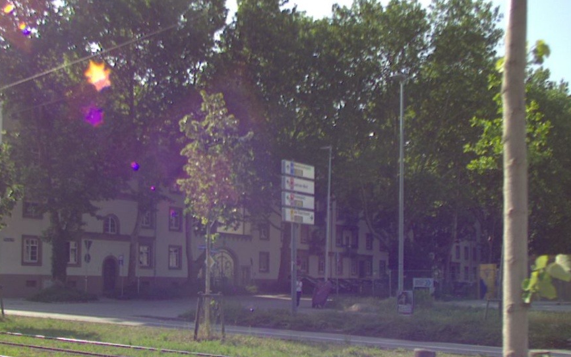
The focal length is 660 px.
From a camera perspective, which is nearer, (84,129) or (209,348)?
(209,348)

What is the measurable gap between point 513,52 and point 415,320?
1928cm

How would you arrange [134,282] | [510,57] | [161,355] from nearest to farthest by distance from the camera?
[510,57], [161,355], [134,282]

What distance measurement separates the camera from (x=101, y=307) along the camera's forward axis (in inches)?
1351

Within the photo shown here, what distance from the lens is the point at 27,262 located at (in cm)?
4315

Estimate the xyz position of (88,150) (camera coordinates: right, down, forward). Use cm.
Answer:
(-1071, -147, 3513)

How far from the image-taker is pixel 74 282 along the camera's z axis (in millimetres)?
46064

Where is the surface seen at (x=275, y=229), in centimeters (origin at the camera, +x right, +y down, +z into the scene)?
(-110, 513, 6710)

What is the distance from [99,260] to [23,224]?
697 cm

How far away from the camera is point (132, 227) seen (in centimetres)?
5108

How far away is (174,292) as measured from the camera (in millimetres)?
44510

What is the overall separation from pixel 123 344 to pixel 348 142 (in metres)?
36.0

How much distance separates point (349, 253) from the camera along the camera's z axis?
78893mm

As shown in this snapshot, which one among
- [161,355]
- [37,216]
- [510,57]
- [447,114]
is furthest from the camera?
[447,114]

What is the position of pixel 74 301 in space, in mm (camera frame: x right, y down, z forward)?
(-12389, 6979, 37026)

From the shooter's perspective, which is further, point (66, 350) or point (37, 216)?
point (37, 216)

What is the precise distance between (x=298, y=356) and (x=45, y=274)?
35722 millimetres

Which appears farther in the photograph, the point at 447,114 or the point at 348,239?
the point at 348,239

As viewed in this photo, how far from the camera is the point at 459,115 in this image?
54.4 meters

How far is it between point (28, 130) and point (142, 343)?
25.9 m

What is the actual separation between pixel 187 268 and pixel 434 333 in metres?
31.1

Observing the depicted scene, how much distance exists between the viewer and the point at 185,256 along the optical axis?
183ft

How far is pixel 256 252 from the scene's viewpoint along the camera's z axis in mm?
63976
